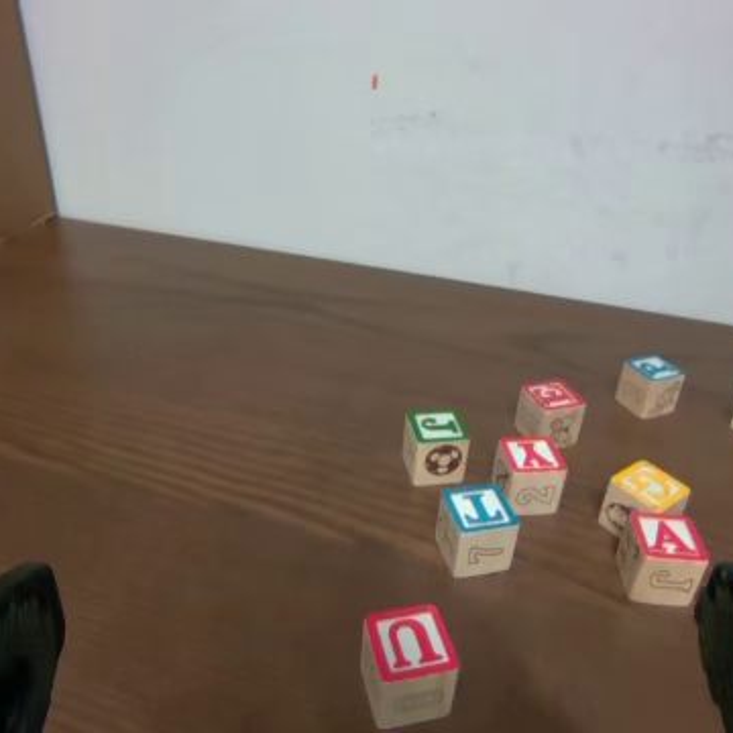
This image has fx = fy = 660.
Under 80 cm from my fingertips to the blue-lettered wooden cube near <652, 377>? Yes
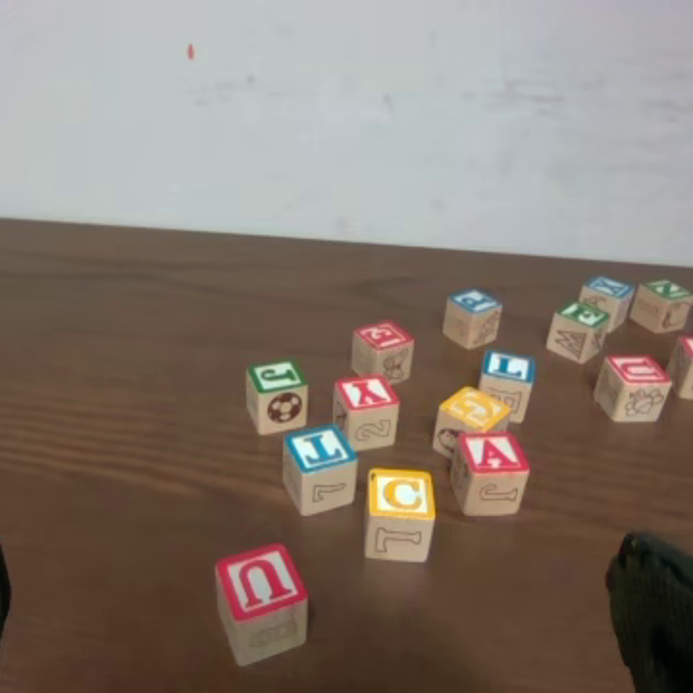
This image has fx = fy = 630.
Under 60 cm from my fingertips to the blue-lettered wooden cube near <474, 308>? Yes
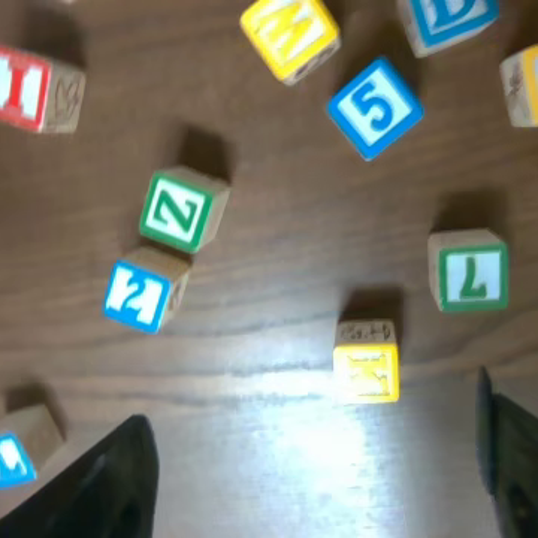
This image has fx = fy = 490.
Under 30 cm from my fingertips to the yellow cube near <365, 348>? Yes
